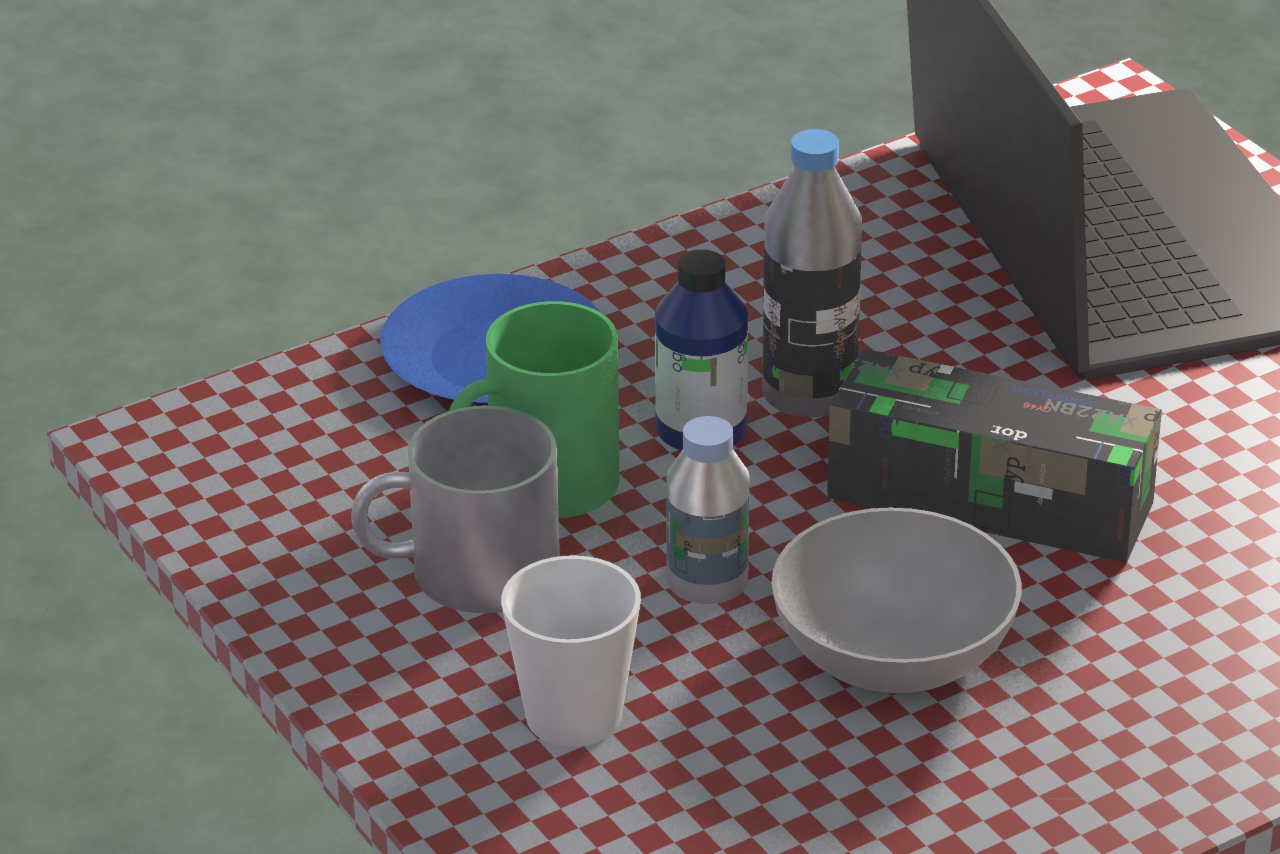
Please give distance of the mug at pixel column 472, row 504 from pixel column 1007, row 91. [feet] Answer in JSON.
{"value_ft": 1.6}
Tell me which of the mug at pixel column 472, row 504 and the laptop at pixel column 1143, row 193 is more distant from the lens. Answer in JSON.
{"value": "laptop"}
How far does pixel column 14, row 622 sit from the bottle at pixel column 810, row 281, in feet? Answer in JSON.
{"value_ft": 4.0}
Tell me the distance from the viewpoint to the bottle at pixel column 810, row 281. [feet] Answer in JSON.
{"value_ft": 7.7}
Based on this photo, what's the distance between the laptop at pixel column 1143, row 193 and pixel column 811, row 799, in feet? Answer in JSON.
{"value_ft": 2.2}
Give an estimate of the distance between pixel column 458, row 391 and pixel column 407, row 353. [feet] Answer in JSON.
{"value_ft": 0.2}
